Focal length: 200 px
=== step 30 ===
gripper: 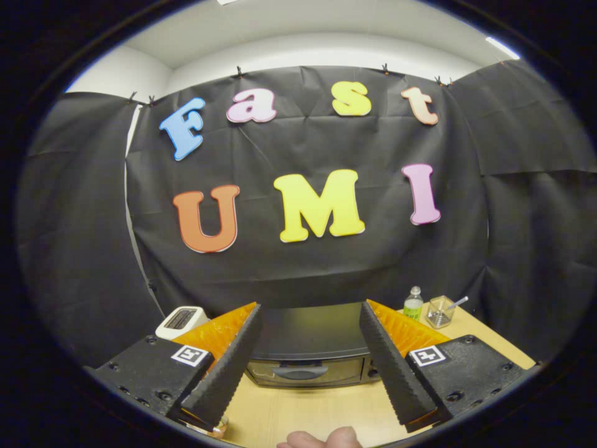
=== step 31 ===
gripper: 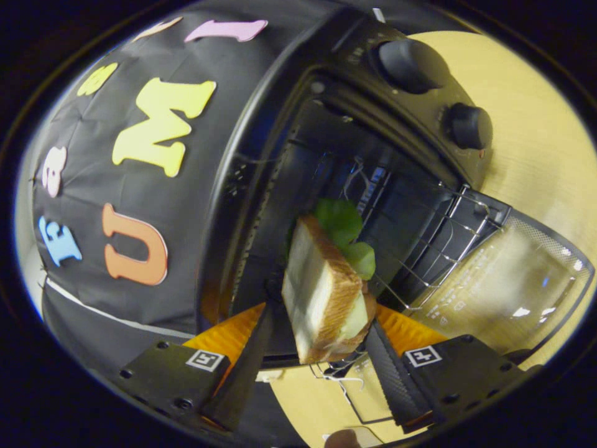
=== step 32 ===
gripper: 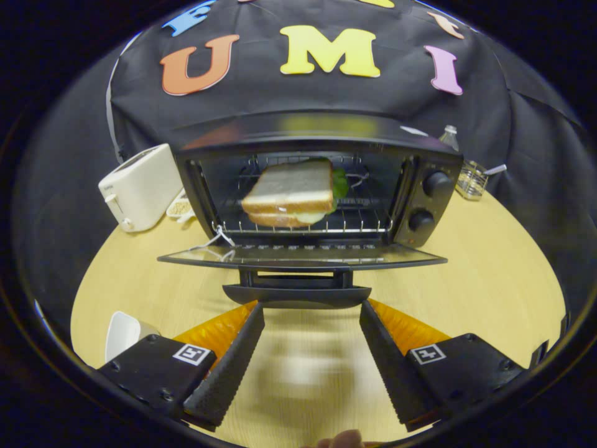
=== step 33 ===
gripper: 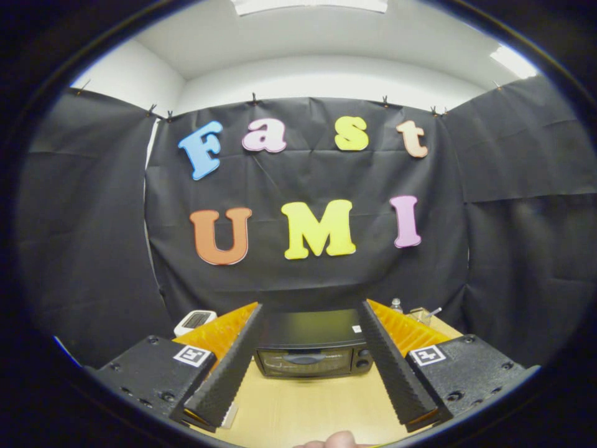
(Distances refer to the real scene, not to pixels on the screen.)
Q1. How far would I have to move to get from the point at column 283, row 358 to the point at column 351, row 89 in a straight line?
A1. 1672 millimeters

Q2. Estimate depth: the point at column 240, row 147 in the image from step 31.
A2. 66 millimeters

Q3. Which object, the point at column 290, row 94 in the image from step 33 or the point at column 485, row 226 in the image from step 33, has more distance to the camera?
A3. the point at column 290, row 94 in the image from step 33

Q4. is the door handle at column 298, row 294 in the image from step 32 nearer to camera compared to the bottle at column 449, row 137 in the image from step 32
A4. yes

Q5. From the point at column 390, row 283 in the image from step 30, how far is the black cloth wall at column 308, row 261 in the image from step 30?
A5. 383 millimeters

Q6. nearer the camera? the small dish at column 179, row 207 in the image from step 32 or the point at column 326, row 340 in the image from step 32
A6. the point at column 326, row 340 in the image from step 32

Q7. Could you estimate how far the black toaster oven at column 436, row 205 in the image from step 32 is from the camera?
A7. 208 millimeters

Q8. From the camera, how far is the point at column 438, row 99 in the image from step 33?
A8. 1055 millimeters

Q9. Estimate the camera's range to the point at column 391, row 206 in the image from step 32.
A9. 236 millimeters

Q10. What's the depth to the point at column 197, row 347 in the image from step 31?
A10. 69 millimeters

